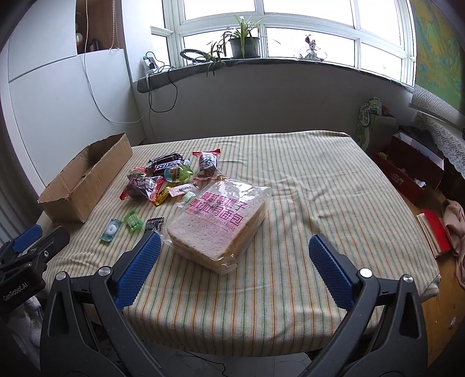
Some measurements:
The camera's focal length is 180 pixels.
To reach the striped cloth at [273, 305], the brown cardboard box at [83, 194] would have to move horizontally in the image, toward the right.
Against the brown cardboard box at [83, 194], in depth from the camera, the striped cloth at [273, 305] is closer.
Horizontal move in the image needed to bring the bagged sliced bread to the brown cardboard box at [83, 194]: left.
